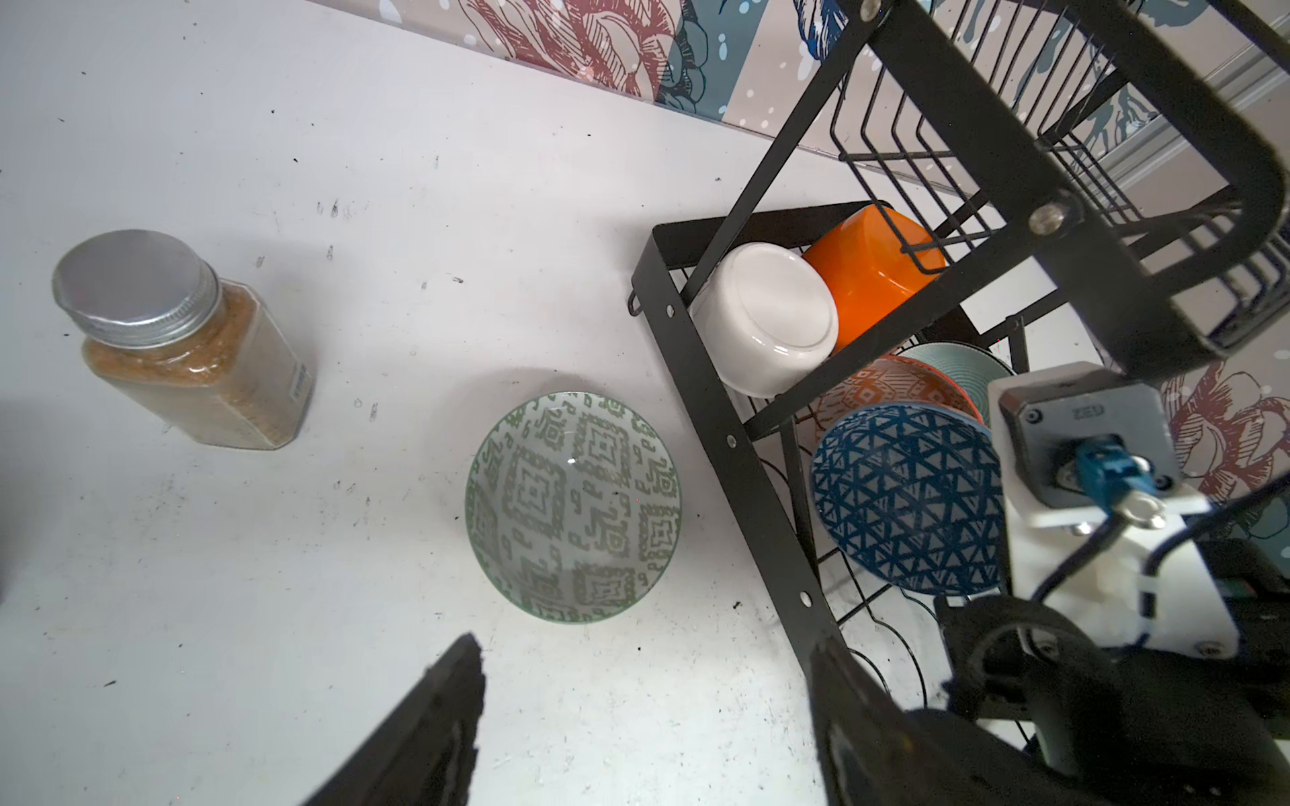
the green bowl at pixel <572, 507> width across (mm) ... 119
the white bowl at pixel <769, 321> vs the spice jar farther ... white bowl
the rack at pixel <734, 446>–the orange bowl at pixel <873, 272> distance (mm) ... 171
